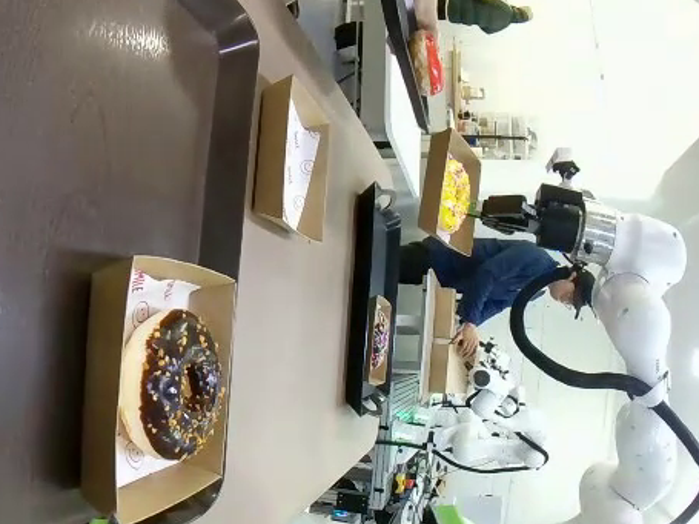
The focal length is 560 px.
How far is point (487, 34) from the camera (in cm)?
418.2
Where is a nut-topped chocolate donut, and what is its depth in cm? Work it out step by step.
Pixel: (169, 366)
Endpoints: (170, 311), (170, 458)
Size in the image = 458 - 311 = 147 px
Physical size ≈ 9.0 cm
Distance from the camera = focal length * physical size / size in the image = 560 * 9.0 / 147 = 34.3 cm
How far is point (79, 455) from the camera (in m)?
0.30
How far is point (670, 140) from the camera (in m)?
3.54
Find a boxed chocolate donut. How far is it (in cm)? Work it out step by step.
Pixel: (132, 481)
Endpoints: (148, 517), (164, 259)
Size in the image = sqrt((164 - 148)^2 + (517 - 259)^2) = 258 px
Physical size ≈ 15.4 cm
Distance from the camera = focal length * physical size / size in the image = 560 * 15.4 / 258 = 33.4 cm
